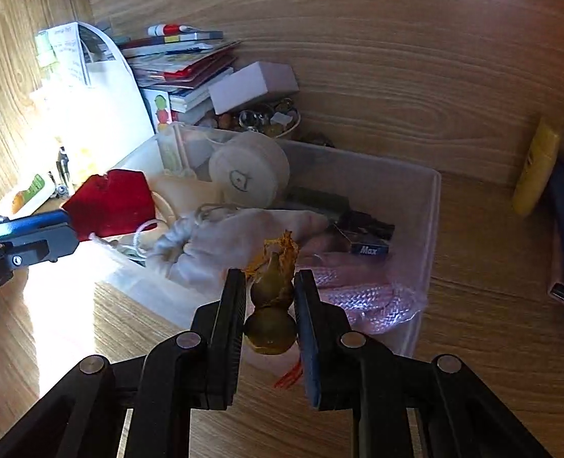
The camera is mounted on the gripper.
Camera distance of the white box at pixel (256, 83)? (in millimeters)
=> Roughly 283 millimeters from the viewpoint.
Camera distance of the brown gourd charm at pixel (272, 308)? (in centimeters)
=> Roughly 11.1 centimeters.
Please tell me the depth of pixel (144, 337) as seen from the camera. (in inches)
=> 8.4 inches.
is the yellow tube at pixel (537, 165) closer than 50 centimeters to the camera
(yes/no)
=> yes
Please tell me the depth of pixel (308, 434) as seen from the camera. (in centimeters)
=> The camera is 16.1 centimeters from pixel (308, 434).
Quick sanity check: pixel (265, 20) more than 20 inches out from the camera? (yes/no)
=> no
